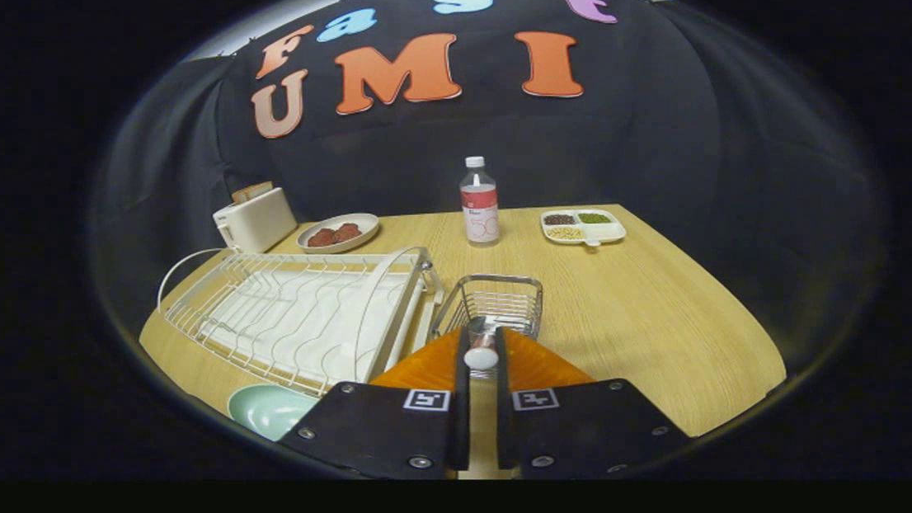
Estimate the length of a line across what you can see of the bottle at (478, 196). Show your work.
True span ≈ 16.5 cm
Edges: (475, 156), (482, 245)
Apparent span = √((482 - 475)² + (245 - 156)²) = 89 px
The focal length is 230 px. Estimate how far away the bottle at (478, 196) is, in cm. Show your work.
Depth = focal length · true span / apparent span = 230 · 16.5 / 89 = 42.6 cm
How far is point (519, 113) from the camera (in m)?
0.551
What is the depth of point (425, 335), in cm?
24.6
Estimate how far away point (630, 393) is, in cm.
5.0
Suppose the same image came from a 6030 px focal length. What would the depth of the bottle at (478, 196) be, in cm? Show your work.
Depth = focal length · true span / apparent span = 6030 · 16.5 / 89 = 1117.9 cm
